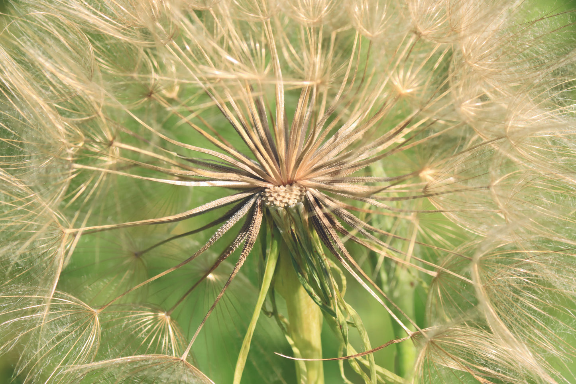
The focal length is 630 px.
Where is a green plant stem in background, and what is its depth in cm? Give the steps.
Pixel: (408, 306)
Opposite edges: (402, 267), (405, 377)
Apparent span = sqrt((405 - 402)^2 + (377 - 267)^2) = 110 px
Real span ≈ 1.9 cm
Depth = focal length * real span / apparent span = 630 * 1.9 / 110 = 10.9 cm
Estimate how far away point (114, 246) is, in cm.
10.5
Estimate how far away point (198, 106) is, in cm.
10.8
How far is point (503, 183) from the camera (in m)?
0.089
